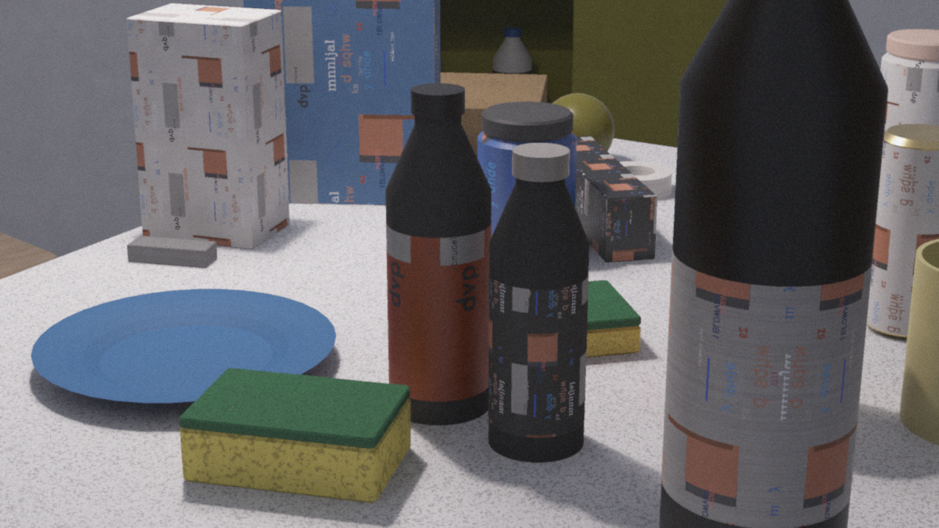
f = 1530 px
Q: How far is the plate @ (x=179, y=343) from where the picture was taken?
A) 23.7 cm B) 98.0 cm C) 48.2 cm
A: B) 98.0 cm
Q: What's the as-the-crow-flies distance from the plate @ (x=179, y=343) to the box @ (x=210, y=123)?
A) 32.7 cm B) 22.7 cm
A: B) 22.7 cm
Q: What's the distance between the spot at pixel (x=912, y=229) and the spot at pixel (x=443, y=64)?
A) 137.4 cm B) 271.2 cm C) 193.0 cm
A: C) 193.0 cm
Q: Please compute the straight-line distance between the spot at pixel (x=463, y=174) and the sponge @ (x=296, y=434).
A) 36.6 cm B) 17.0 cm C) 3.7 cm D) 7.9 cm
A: B) 17.0 cm
